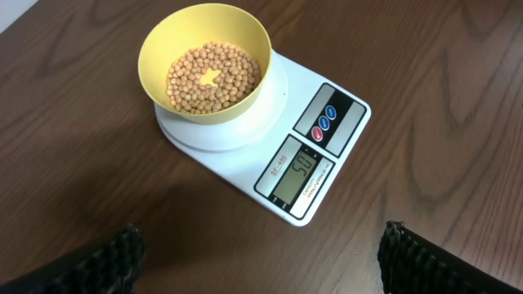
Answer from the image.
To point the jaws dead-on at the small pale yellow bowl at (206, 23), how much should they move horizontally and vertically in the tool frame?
left: 5.7 centimeters, up: 6.7 centimeters

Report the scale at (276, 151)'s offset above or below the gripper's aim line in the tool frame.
down: 4.8 centimeters

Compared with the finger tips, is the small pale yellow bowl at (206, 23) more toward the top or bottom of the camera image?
top

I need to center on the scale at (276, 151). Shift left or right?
right

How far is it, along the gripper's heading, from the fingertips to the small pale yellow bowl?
~22.1 centimeters

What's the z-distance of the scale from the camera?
~26.4 centimeters

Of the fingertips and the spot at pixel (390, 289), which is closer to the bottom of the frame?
the spot at pixel (390, 289)

